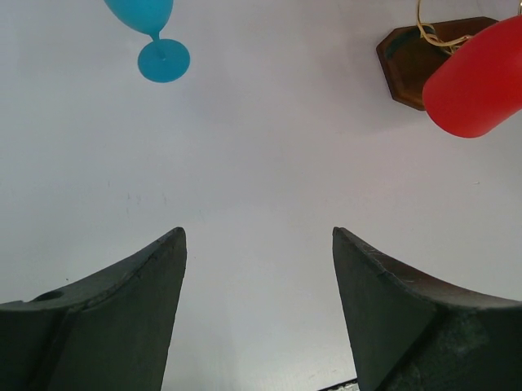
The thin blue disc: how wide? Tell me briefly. Looks like 74 mm.
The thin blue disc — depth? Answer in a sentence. That's 455 mm.
